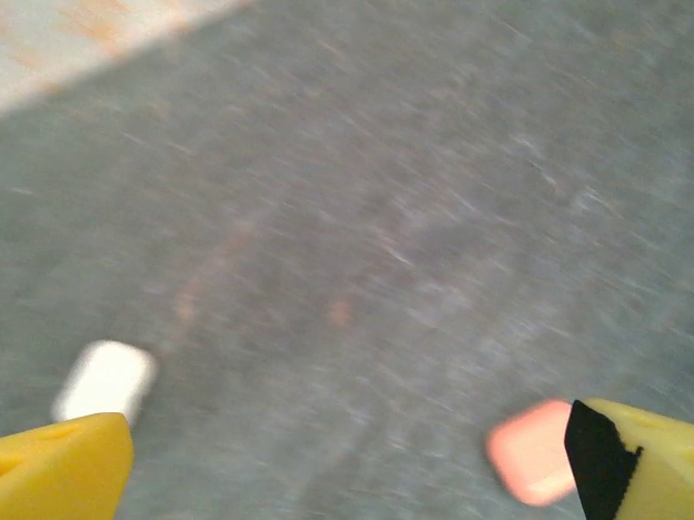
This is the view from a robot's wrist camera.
Depth estimate for the white case at <105, 378>, please. 27.6 cm
Work out how far the surface at <474, 68> is from the camera's viewpoint. 39.6 cm
At what distance from the camera does the surface at <241, 80> appear? 40.6 cm
Estimate depth: the surface at <199, 486>. 26.5 cm
Is the surface at <605, 511> nearer than 6 cm to the camera or not? No
